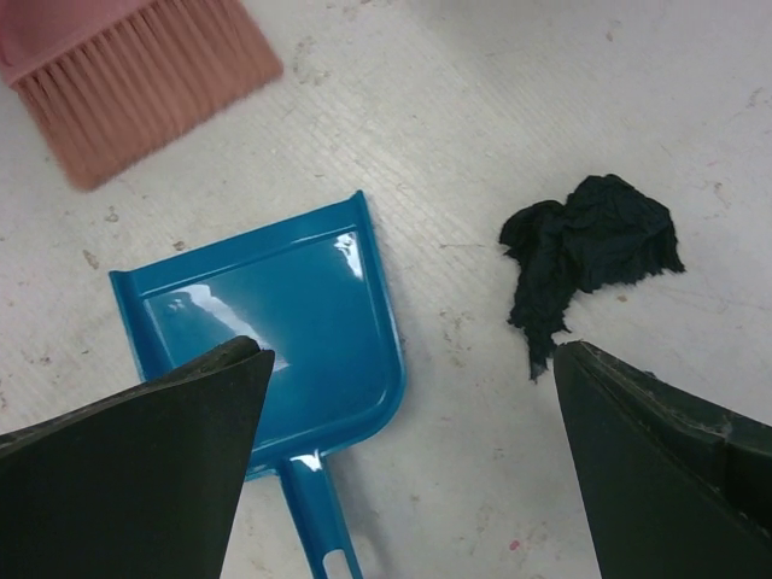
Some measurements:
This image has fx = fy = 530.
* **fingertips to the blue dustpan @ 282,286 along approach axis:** 8.4 cm
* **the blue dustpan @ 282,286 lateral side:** Left
